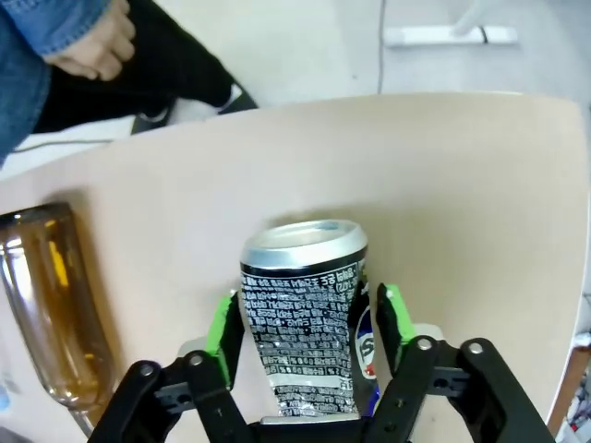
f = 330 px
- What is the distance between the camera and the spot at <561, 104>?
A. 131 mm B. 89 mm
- A.
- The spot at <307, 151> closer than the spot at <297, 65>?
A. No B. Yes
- B.
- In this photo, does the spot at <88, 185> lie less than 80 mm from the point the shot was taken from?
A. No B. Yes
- A.
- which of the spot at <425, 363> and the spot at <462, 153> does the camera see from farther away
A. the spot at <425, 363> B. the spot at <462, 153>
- B.
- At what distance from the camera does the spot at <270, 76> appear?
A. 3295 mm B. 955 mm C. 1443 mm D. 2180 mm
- B.
